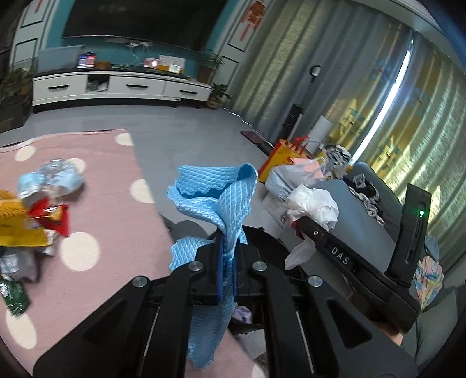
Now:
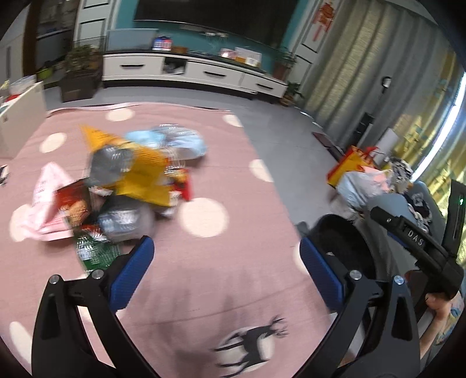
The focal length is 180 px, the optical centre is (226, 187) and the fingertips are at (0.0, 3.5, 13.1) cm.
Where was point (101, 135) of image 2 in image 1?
out of view
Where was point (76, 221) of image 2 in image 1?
out of view
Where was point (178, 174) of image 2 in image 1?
[57, 211]
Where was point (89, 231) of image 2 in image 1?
out of view
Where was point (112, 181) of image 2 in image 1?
out of view
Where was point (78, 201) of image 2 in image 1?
out of view
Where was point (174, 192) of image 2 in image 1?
[50, 231]
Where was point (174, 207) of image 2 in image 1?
[51, 245]
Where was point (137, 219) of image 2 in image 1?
[18, 261]
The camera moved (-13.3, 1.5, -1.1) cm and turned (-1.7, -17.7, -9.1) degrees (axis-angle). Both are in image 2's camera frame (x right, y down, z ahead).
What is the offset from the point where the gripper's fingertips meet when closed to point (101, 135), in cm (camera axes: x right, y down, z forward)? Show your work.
In image 1: out of view, so can't triangulate
Depth by eye ≈ 14.9 cm
Right of the camera ≈ -13.1 cm
Down from the camera ≈ -5.4 cm
Offset = (right, down, depth) - fingertips = (-13.1, -5.4, 14.9) - (0.0, 3.5, 13.1) = (-13.1, -8.9, 1.8) cm
Is that point where the fingertips would close? no
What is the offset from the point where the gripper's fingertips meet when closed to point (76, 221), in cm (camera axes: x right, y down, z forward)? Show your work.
In image 1: out of view, so can't triangulate
Depth by eye ≈ 15.0 cm
Right of the camera ≈ -17.3 cm
Down from the camera ≈ 3.9 cm
Offset = (right, down, depth) - fingertips = (-17.3, 3.9, 15.0) - (0.0, 3.5, 13.1) = (-17.3, 0.4, 1.9) cm
Is that point where the fingertips would close? no
